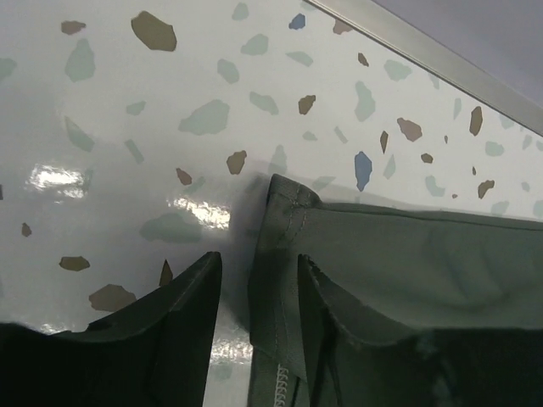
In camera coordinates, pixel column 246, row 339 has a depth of 16.3cm.
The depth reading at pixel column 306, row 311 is 11.4cm.
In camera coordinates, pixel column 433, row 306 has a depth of 20.3cm.
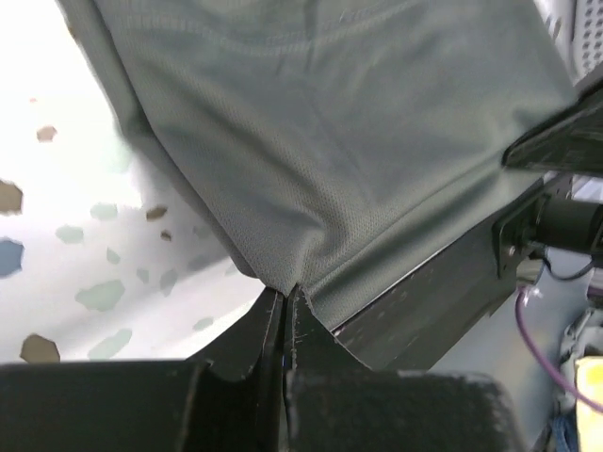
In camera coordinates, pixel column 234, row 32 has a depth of 17.1cm.
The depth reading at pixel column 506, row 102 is 19.8cm.
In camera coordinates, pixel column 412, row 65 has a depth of 20.0cm.
